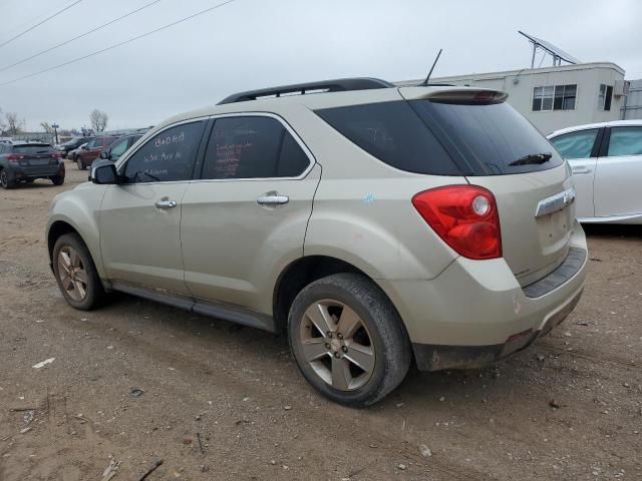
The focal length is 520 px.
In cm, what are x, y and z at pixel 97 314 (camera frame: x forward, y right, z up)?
(480, -206, -68)

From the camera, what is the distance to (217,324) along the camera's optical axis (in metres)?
4.47

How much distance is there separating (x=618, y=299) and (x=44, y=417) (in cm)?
457

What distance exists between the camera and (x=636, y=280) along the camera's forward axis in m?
5.11

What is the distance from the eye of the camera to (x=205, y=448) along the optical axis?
272 cm

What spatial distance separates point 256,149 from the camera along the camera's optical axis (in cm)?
334

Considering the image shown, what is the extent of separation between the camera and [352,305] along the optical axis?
109 inches

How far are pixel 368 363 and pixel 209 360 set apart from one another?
144cm

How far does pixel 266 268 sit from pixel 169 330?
5.40 ft

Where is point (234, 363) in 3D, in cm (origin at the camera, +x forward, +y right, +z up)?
(369, -62, -87)

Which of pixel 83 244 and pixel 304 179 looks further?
pixel 83 244

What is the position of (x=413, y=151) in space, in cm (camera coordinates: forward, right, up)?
(268, 48, 46)

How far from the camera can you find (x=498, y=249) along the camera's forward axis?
2.51m

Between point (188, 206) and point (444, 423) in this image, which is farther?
point (188, 206)

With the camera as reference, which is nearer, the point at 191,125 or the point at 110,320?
the point at 191,125

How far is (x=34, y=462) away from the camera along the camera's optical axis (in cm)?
266

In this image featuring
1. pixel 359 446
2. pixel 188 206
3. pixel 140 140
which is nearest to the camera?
pixel 359 446

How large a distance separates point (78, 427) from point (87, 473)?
0.46 meters

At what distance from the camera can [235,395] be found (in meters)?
3.24

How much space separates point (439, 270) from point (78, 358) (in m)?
2.83

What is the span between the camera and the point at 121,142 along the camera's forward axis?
56.7 ft

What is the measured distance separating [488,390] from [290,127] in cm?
201

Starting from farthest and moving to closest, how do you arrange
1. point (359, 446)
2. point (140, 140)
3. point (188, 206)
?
1. point (140, 140)
2. point (188, 206)
3. point (359, 446)
